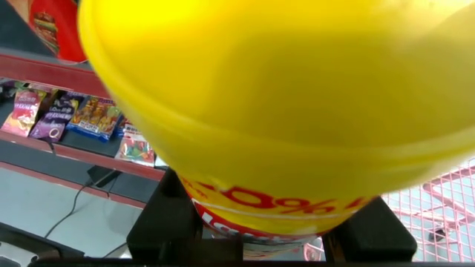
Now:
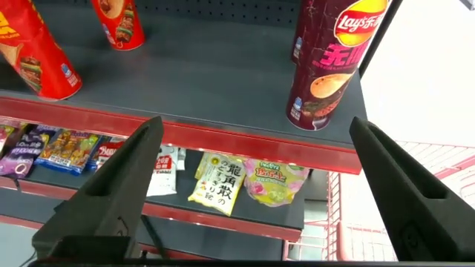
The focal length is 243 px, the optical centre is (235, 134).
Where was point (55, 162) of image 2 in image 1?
[84, 127]
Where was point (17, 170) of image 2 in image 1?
[51, 134]
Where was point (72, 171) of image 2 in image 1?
[100, 137]
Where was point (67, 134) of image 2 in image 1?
[95, 101]
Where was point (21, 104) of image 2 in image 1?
[43, 67]
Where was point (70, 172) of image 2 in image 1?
[98, 138]
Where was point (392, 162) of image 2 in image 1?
on the gripper
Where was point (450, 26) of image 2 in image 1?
out of view
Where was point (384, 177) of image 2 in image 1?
on the gripper
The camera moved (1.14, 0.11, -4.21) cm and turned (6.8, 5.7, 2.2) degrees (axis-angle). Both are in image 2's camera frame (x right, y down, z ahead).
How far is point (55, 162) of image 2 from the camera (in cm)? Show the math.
Same point in image 1: (84, 127)
Lens distortion: small
Without the rotation = (84, 127) rotated by (-6.8, -5.7, -2.2) degrees = (48, 163)
Parallax in x = 48 - 55 = -7 px, too small to triangulate
Depth by eye ~ 75.6 cm
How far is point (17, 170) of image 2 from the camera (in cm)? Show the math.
Same point in image 1: (51, 134)
Lens distortion: small
Without the rotation = (51, 134) rotated by (-6.8, -5.7, -2.2) degrees = (8, 173)
Parallax in x = 8 - 17 = -9 px, too small to triangulate
Depth by eye ~ 76.1 cm
